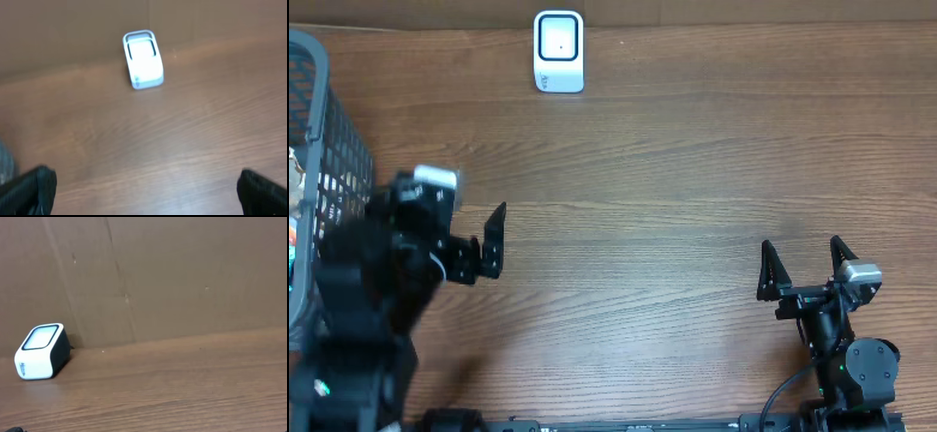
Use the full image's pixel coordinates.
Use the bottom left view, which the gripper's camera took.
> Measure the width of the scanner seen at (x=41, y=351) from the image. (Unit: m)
Approx. 0.130 m
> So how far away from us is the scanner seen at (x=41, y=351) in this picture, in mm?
Approx. 541 mm
